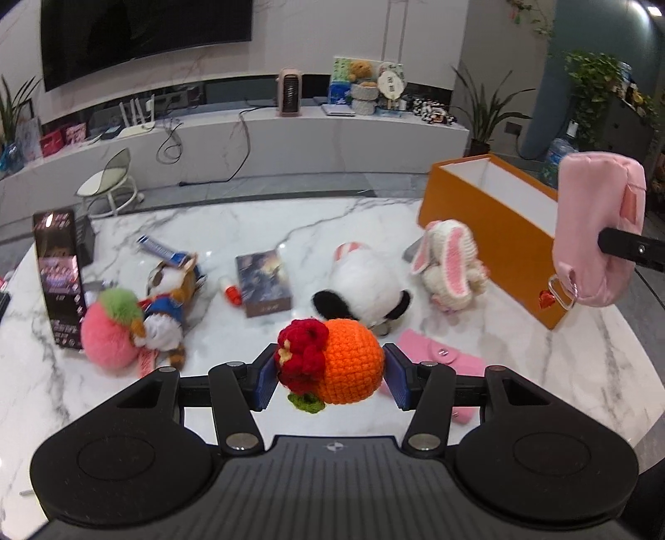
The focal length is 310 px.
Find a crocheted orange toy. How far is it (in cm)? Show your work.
Location: (333, 360)
Endpoints: (278, 371), (383, 351)
Size in pixels = √((383 − 278)² + (371 − 351)²) = 107 px
True size ≈ 4.4 cm
Distance from the camera = focal length × true size ÷ size in pixels = 310 × 4.4 ÷ 107 = 12.7 cm
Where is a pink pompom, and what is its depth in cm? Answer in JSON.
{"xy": [107, 344], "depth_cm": 25.1}
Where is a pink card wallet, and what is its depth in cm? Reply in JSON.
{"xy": [419, 347], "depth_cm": 31.9}
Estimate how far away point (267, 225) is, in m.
0.496
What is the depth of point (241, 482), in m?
0.048
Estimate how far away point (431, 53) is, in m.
1.397
